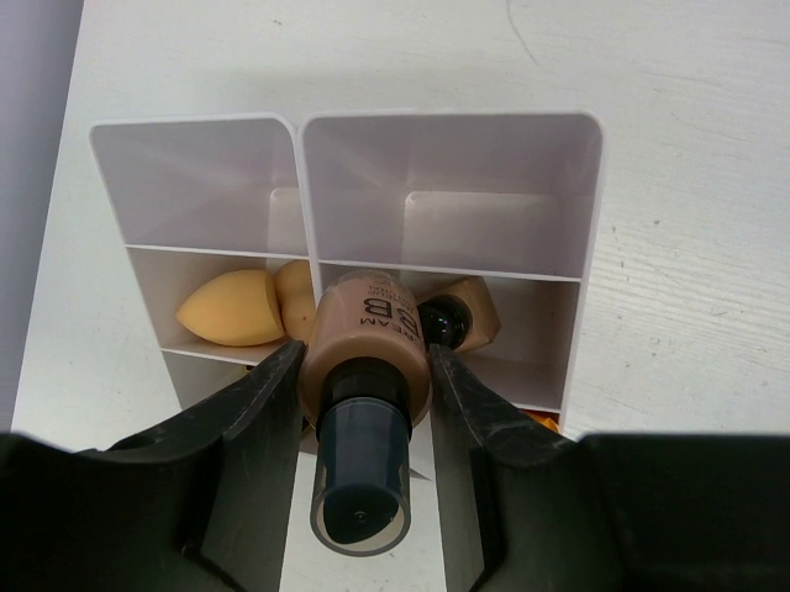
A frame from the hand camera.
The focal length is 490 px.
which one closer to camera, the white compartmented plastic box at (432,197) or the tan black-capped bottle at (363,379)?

The tan black-capped bottle, I think.

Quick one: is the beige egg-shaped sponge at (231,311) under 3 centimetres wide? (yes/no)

No.

